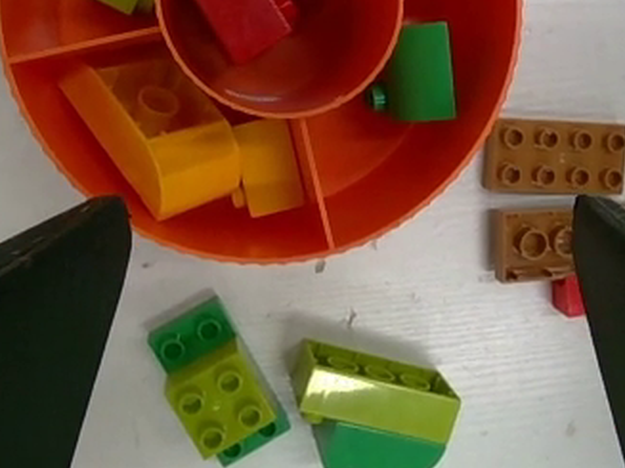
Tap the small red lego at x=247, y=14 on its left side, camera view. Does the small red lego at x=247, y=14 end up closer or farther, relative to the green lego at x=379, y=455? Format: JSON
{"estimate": "closer"}
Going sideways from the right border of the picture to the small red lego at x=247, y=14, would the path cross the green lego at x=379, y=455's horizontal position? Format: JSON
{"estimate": "yes"}
